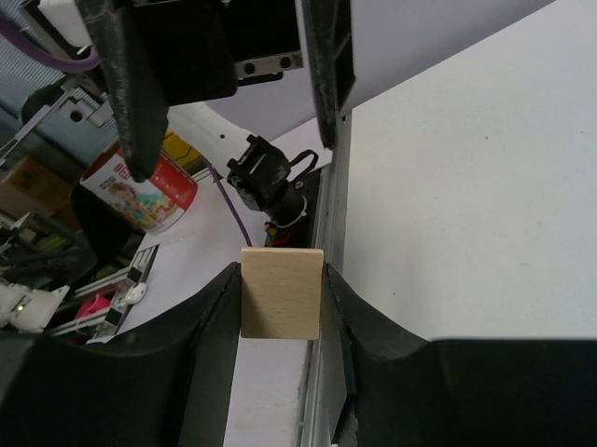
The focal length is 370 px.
Tell me if the red can at (x=150, y=191) is beyond 36 cm from the camera.
Answer:
yes
I'm trying to tell which is farther from the camera, the spot at (x=250, y=360) or the cream wooden block at (x=282, y=293).
Answer:
the spot at (x=250, y=360)
Is the separation between the spot at (x=49, y=164) and the camera under 190 cm?
Answer:
no
closer to camera: the spot at (x=478, y=60) or the spot at (x=90, y=115)?
Answer:
the spot at (x=478, y=60)
Could you estimate how far the spot at (x=316, y=84) is from the camera? In centimetres, please.
Answer:
14.0 cm
Checking: how far is the spot at (x=185, y=261) from my camera right now? In centimetres, please.
Answer:
77.8 cm
i need the depth for the spot at (x=242, y=237)
In centimetres, please.
Answer:
68.6 cm
If I drew a straight line from the spot at (x=250, y=360) to the cream wooden block at (x=282, y=293), how long would it be? In centimetres, please.
Answer:
37.9 cm
